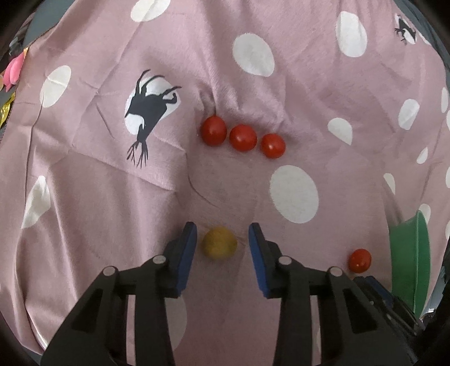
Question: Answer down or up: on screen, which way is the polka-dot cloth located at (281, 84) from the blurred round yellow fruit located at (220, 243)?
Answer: up

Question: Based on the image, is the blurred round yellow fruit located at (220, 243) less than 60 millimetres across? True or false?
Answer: True

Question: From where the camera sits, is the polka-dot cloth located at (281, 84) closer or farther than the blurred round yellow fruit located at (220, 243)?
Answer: farther

